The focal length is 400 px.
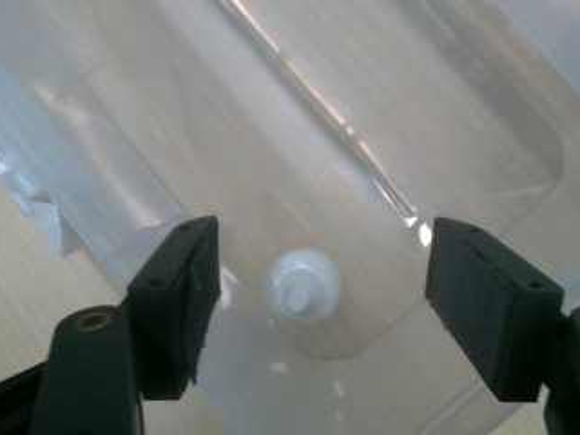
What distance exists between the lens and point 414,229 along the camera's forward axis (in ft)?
0.678

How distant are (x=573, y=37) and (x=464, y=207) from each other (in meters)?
0.107

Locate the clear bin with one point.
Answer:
(484, 136)

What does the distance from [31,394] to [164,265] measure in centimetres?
2.9

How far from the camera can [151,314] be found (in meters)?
0.069

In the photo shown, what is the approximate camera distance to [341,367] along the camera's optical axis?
20.6 cm

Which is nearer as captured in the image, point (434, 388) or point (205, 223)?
point (205, 223)

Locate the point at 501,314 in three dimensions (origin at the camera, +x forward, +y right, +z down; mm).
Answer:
(73, 39, 18)

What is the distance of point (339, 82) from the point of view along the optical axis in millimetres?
212

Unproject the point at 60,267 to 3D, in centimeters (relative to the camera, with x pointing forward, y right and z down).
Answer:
(21.6, -12.7, 2.8)

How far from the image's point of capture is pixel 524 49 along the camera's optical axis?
20.7 cm

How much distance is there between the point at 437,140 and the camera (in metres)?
0.208

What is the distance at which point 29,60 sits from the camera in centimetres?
22.3

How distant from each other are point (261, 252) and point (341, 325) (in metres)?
0.057

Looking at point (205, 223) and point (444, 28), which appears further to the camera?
point (444, 28)

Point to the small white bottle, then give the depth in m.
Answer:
(305, 287), 0.208 m

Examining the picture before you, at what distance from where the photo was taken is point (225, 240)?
0.212 metres

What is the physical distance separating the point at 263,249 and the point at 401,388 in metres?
0.102
